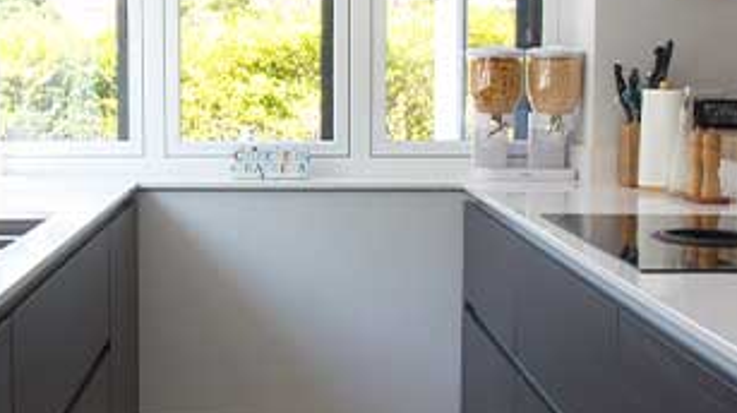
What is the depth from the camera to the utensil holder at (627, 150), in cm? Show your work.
Opposite edges: (629, 121), (627, 187)
Real span across the line of sight ≈ 16.8 cm
Apparent span = √((629 - 627)² + (187 - 121)²) = 66 px
Focal length ≈ 2080 px
Depth = focal length · real span / apparent span = 2080 · 16.8 / 66 = 529.5 cm
